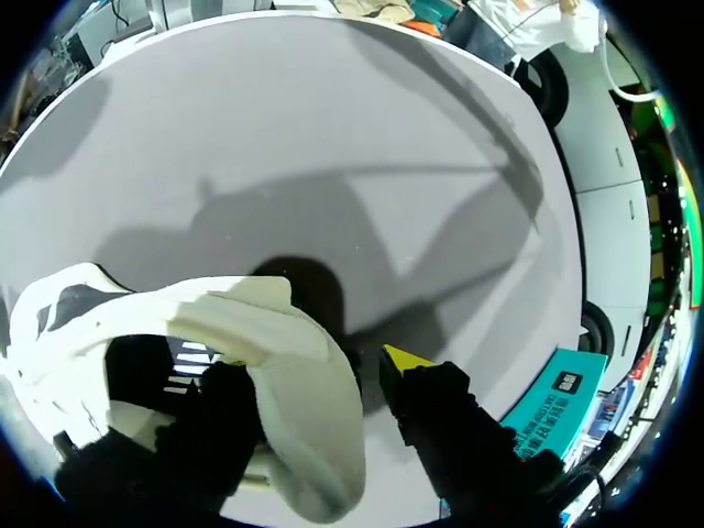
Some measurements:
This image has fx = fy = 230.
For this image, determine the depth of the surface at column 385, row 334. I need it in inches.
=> 6.8 inches
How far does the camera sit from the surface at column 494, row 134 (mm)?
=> 248 millimeters
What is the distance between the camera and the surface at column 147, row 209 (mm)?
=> 118 millimeters
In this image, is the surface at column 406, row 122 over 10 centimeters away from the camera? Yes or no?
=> Yes
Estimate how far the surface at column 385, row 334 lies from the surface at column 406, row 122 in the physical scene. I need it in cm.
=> 19.5 centimeters
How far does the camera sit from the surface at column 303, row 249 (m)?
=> 0.155 meters
